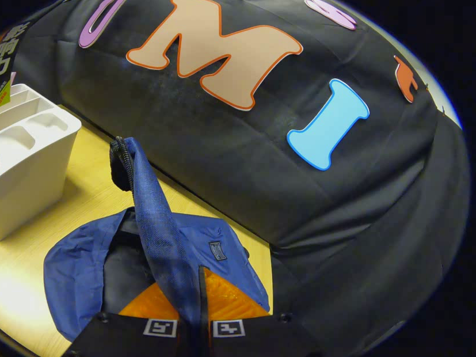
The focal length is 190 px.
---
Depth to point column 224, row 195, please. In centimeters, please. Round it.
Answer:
Roughly 58 centimetres.
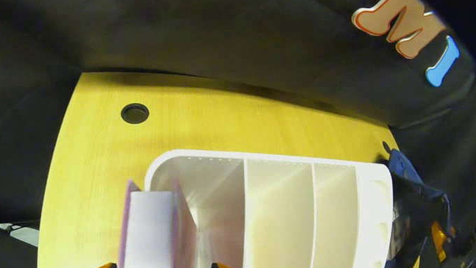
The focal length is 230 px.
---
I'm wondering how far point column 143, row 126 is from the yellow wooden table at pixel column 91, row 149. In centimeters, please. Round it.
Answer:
Roughly 11 centimetres.
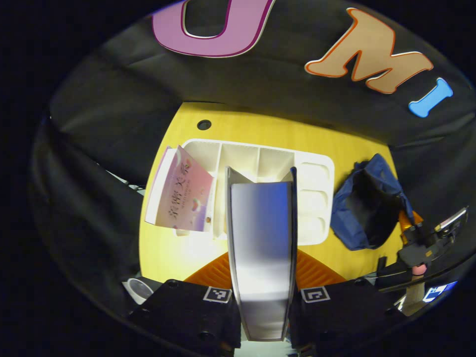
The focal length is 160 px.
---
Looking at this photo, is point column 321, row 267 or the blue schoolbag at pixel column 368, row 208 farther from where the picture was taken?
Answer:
The blue schoolbag at pixel column 368, row 208.
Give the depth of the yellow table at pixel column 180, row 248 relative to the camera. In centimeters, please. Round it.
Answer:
Roughly 43 centimetres.
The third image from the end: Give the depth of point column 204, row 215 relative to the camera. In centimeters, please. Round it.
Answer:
Roughly 57 centimetres.
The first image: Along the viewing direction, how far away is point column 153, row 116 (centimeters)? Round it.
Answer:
Roughly 46 centimetres.
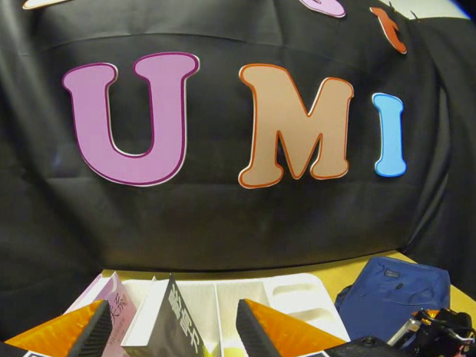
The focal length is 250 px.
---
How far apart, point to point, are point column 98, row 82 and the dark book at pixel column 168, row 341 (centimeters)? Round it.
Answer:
Roughly 52 centimetres.
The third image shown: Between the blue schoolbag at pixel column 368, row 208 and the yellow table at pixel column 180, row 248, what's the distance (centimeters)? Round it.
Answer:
Roughly 68 centimetres.
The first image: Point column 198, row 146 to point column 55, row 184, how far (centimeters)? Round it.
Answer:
Roughly 38 centimetres.
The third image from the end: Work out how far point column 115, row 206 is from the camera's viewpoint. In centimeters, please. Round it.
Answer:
Roughly 29 centimetres.
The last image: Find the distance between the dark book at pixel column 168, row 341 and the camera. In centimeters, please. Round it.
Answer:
Roughly 21 centimetres.
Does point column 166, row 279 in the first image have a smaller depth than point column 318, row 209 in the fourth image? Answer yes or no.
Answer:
Yes.
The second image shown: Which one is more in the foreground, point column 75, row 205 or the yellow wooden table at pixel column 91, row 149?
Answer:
Point column 75, row 205.
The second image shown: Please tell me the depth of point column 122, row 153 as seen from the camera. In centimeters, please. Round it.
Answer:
Roughly 35 centimetres.
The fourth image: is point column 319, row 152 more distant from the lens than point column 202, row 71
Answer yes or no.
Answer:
Yes.
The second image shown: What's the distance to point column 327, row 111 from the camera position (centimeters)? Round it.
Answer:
Roughly 71 centimetres.
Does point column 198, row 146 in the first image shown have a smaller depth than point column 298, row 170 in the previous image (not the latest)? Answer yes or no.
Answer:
No.
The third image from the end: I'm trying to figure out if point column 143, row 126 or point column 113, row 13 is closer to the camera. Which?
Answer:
Point column 113, row 13.
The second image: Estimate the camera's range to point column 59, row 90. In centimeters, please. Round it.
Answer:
Roughly 35 centimetres.
